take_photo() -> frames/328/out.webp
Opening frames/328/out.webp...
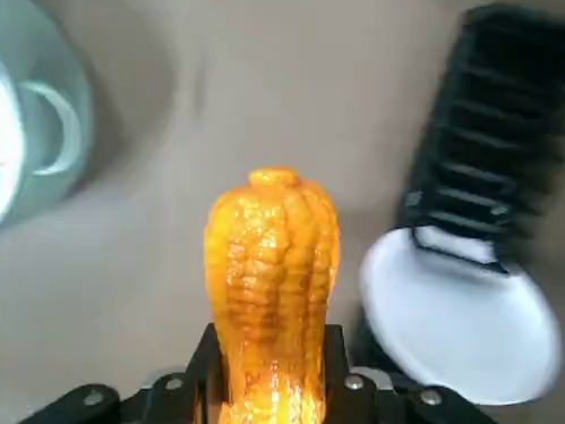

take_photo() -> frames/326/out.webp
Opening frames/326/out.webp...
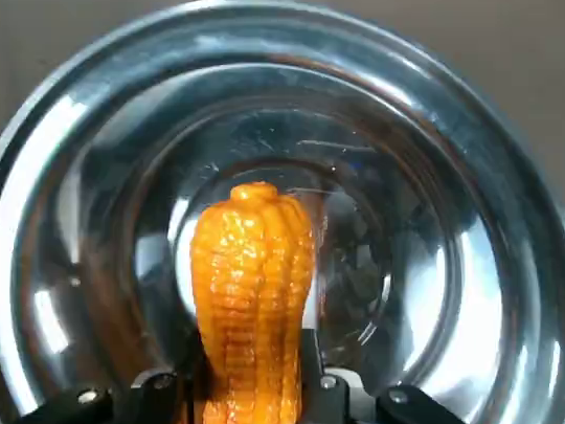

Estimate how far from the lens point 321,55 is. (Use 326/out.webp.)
0.175m.

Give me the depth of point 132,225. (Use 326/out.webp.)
About 0.231m from the camera.

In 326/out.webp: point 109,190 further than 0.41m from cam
No

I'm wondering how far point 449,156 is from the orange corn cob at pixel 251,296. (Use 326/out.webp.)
Estimated: 0.123m.

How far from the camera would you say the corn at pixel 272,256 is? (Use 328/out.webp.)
I'd estimate 0.132m.

